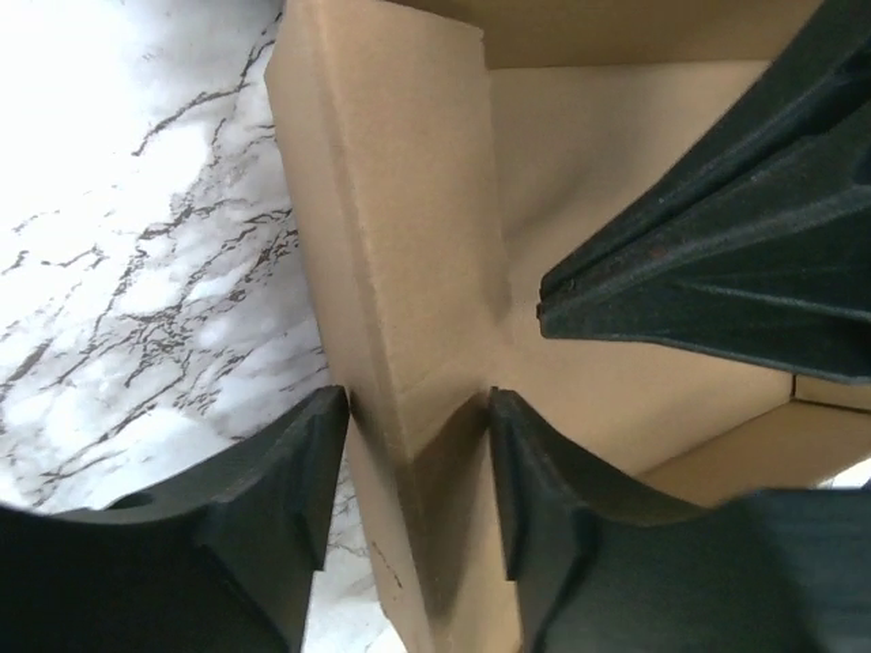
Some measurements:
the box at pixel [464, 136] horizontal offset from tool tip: right: 0.013 m
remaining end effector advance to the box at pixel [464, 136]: 0.039 m
